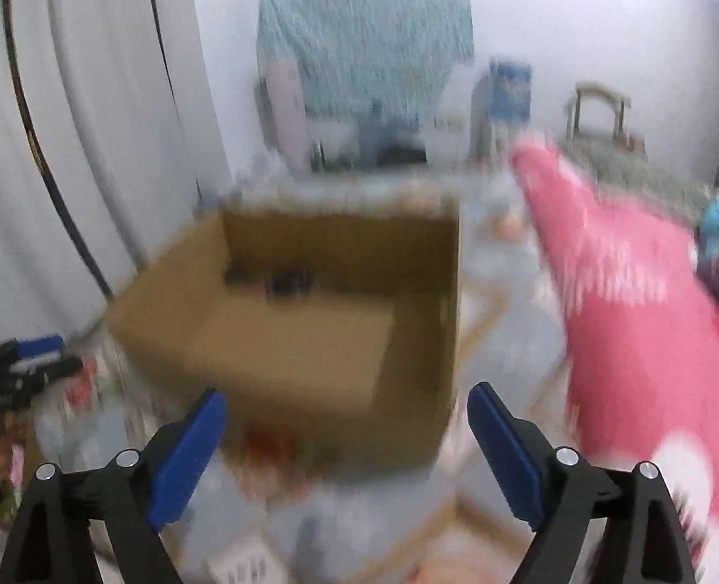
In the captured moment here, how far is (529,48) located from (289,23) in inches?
56.82

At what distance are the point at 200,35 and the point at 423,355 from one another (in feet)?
5.983

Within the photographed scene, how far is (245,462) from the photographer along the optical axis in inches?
9.84

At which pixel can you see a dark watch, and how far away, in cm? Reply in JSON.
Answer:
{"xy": [289, 283], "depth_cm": 41.2}

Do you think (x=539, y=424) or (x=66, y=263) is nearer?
(x=539, y=424)

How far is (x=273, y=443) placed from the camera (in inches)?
10.37

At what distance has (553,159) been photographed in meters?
0.632

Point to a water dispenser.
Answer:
(506, 104)

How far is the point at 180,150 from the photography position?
149.8 cm

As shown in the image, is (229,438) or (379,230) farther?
(379,230)

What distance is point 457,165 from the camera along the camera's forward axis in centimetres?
198.5

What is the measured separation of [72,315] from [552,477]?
5.120ft

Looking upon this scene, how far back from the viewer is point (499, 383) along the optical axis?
0.283 meters

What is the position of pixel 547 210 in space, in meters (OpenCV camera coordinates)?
(0.335, -0.146, 0.505)

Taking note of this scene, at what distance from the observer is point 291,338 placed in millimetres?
357

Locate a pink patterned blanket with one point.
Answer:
(643, 334)

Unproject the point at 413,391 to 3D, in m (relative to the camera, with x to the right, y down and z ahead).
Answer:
(0.050, 0.092, 0.294)

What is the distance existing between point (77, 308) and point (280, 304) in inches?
49.37

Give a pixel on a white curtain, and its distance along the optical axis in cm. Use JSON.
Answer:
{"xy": [80, 163], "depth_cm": 91.1}

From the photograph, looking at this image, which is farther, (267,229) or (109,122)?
(109,122)

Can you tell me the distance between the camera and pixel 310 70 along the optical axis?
5.632ft
